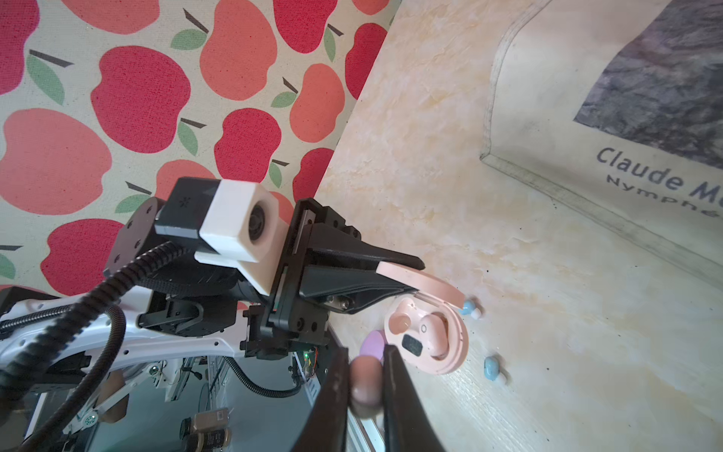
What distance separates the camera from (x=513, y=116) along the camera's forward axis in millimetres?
272

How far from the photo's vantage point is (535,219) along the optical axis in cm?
29.3

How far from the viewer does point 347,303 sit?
188 mm

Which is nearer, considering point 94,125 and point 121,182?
point 94,125

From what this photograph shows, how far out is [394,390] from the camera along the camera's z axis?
2.83 inches

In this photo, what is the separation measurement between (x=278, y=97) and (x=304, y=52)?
0.120 m

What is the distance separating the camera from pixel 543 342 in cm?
25.8

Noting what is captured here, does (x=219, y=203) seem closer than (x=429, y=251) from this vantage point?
Yes

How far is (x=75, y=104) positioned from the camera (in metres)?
0.447

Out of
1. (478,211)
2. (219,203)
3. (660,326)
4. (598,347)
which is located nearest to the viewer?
(219,203)

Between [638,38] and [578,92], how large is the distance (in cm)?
4.6

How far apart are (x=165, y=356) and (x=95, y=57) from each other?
487 mm

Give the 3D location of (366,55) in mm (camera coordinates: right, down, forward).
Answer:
(7, -417, 698)

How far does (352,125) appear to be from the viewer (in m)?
0.651

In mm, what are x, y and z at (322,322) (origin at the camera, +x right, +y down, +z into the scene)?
(-30, 72, 187)

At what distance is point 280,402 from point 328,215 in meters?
0.539

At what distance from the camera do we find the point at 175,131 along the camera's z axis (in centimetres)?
53.6
